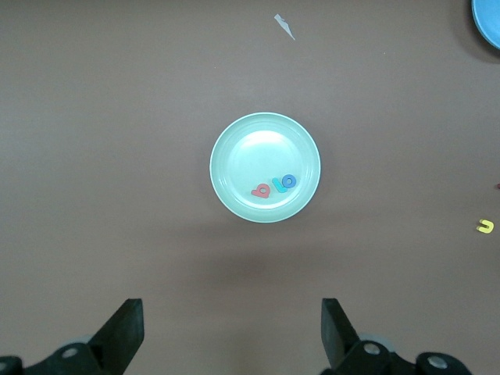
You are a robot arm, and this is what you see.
Q1. fingertips—the pale mint-green plate near <264, 159> distance?
(A) 41.2 cm (B) 89.4 cm
A1. A

